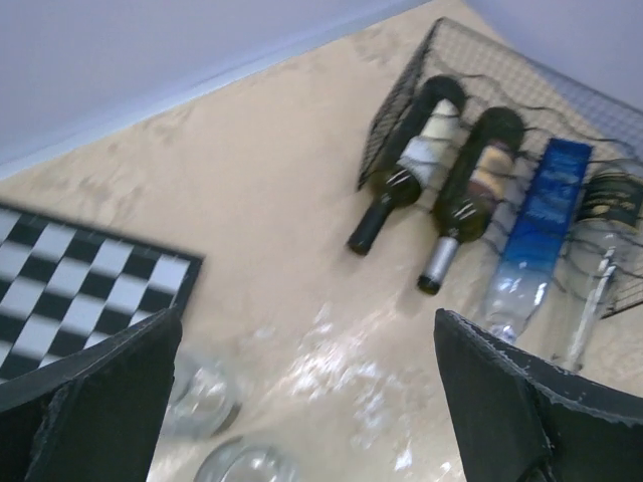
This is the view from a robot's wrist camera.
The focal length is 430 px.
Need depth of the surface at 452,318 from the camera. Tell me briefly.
The depth is 12.8 centimetres.

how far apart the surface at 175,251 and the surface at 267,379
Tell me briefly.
It comes to 18.9 centimetres.

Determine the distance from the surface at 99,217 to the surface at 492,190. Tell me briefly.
roughly 49.7 centimetres

